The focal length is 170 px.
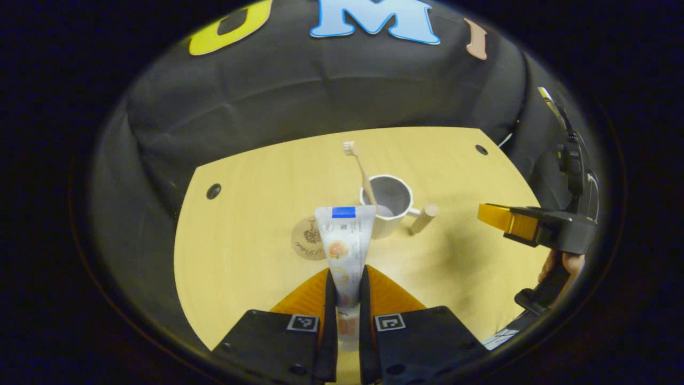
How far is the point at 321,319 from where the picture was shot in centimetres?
6.4

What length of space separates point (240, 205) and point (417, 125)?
0.673 meters

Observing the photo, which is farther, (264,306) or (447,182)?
(447,182)

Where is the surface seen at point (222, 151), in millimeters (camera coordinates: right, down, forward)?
(-446, -190, 500)

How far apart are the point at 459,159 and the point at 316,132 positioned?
501 mm

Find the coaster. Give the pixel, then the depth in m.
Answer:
(307, 238), 0.348 m

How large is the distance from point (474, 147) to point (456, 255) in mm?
491

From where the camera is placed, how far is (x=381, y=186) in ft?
1.076

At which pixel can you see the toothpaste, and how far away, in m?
(344, 240), 0.107 m

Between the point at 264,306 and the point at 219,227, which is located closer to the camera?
the point at 264,306

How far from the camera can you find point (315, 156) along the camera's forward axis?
48.9 centimetres

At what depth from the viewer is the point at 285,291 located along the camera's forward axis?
0.283 m

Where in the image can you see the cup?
(393, 206)

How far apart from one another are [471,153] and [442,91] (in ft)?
0.905

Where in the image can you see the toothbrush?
(359,171)

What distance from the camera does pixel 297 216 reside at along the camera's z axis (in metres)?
0.379

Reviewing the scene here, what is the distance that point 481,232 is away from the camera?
13.04 inches

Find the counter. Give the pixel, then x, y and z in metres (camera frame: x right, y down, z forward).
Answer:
(256,251), at (-0.191, 0.140, 0.330)

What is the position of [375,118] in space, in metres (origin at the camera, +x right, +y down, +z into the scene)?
(0.116, -0.303, 0.528)

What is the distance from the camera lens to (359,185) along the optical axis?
1.396 ft

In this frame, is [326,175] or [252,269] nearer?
[252,269]

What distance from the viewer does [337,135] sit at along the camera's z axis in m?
0.541
